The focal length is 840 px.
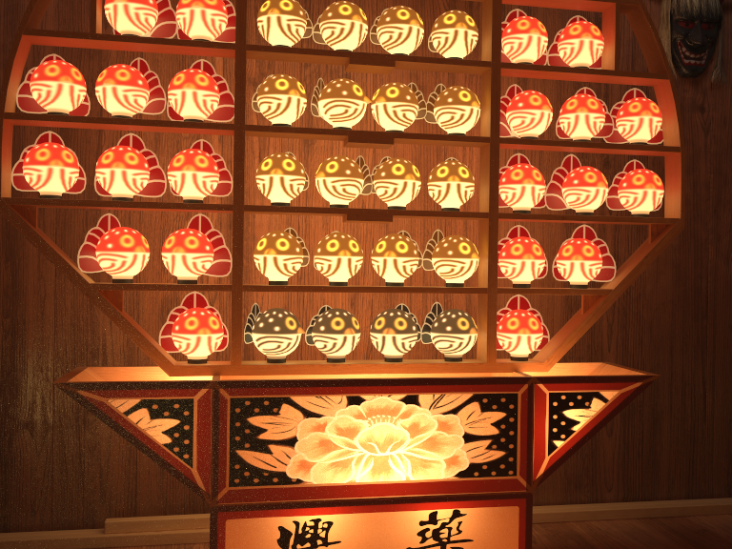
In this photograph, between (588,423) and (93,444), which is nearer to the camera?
(588,423)

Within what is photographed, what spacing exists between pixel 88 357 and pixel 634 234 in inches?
79.8

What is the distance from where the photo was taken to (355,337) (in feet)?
7.86

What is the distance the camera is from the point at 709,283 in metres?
3.23

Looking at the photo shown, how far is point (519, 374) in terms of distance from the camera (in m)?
2.40

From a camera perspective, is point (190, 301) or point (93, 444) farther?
point (93, 444)

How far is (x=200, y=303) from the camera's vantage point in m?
2.45

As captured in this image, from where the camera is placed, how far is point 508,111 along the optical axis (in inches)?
98.3

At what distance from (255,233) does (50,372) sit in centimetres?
82

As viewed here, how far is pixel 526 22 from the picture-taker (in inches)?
96.5

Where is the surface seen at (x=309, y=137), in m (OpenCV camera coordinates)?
(-0.16, -0.39, 2.43)

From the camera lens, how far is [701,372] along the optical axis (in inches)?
127

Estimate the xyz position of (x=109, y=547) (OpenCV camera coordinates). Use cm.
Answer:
(-83, 88, 278)

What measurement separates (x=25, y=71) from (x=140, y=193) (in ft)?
2.59

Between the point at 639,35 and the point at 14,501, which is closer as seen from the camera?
the point at 639,35

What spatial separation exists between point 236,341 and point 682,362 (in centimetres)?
182

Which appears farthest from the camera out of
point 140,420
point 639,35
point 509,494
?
point 639,35

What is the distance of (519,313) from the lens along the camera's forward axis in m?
2.48

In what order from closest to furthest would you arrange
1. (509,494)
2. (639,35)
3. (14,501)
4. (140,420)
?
1. (140,420)
2. (509,494)
3. (639,35)
4. (14,501)

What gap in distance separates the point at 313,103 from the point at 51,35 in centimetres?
70

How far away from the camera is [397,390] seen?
2276 mm

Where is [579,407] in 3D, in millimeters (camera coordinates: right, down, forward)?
(604, 377, 2358)

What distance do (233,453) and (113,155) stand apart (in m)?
0.85
